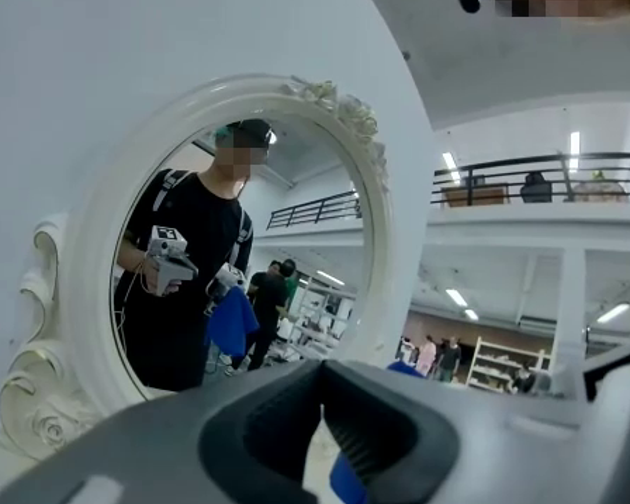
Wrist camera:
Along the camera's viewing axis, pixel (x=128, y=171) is 17.3 cm out.
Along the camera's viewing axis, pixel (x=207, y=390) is 6.8 cm out.
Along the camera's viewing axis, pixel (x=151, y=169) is 19.8 cm out.
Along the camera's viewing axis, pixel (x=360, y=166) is 43.8 cm out.
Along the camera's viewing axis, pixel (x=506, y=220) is 185.4 cm out.
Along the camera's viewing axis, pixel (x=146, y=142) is 18.1 cm out.
